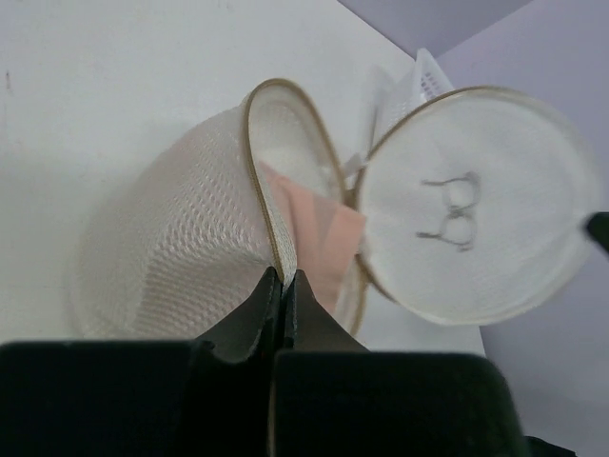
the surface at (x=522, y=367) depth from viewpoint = 71.8 cm
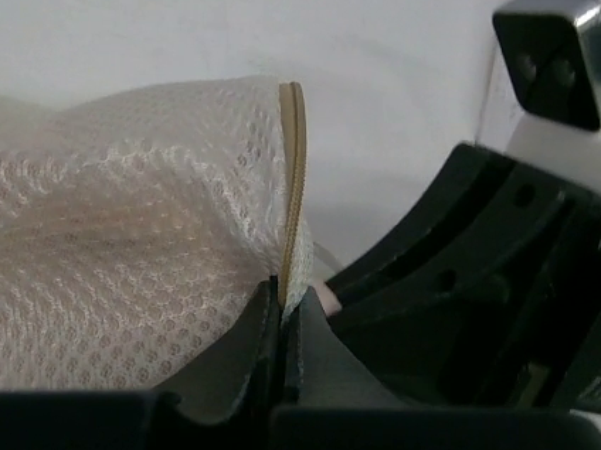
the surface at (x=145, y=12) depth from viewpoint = 31.9 cm
